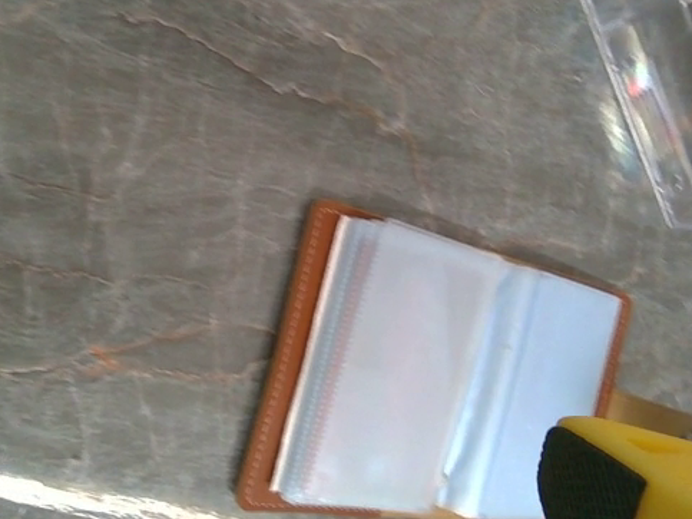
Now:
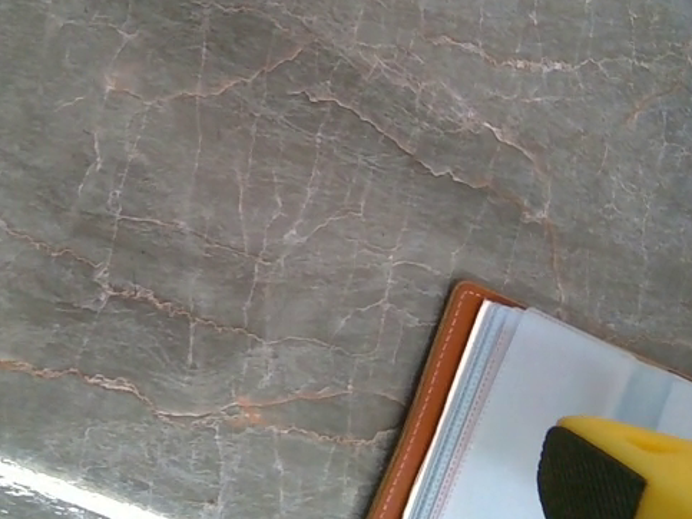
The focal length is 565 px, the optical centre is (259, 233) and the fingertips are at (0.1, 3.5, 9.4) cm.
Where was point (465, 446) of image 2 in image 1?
[338, 366]
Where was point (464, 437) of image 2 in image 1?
[336, 358]
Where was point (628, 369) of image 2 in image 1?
[496, 271]
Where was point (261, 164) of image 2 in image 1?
[81, 94]
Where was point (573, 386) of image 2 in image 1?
[443, 294]
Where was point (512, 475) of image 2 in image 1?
[391, 390]
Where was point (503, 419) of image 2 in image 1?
[374, 335]
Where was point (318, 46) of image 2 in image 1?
out of view
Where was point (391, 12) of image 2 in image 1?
out of view
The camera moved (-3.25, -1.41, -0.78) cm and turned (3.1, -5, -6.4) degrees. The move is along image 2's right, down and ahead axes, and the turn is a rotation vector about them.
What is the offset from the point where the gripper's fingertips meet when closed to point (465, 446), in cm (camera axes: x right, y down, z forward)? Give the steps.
Same point in image 1: (338, 366)
Lens distortion: small
With the camera's turn undone = (338, 366) rotated by (-3.1, 5, 6.4) degrees = (373, 412)
Parallax in x = 373 - 465 = -92 px
Pixels from centre = 373 - 259 = 114 px
Depth = (focal length * move right - pixels from centre * move ahead) / parallax = (565 * (-3.25) - 114 * (-0.78)) / (-92) = (-1836.25 - (-88.92)) / (-92) = -1747.33 / (-92) = 19.0 cm
Right of the camera = (x - centre x) * depth / focal length = (465 - 259) * 19.0 / 565 = 6.9 cm
Down from the camera = (y - centre y) * depth / focal length = (446 - 233) * 19.0 / 565 = 7.2 cm
Offset = (right, down, depth) - fingertips = (6.9, 7.2, 19.0) - (0.1, 3.5, 9.4) = (6.8, 3.7, 9.6) cm
Is that point where the fingertips would close? no
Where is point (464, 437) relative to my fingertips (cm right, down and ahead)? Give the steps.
Same point in image 1: (336, 358)
Lens distortion: small
With the camera's turn undone = (336, 358) rotated by (-3.1, 5, 6.4) degrees = (372, 403)
Parallax in x = 372 - 464 = -92 px
Pixels from centre = 372 - 259 = 113 px
Depth = (focal length * move right - pixels from centre * move ahead) / parallax = (565 * (-3.25) - 113 * (-0.78)) / (-92) = (-1836.25 - (-88.14)) / (-92) = -1748.11 / (-92) = 19.0 cm
Right of the camera = (x - centre x) * depth / focal length = (464 - 259) * 19.0 / 565 = 6.9 cm
Down from the camera = (y - centre y) * depth / focal length = (437 - 233) * 19.0 / 565 = 6.9 cm
Offset = (right, down, depth) - fingertips = (6.9, 6.9, 19.0) - (0.1, 3.5, 9.4) = (6.8, 3.4, 9.6) cm
Is that point where the fingertips would close? no
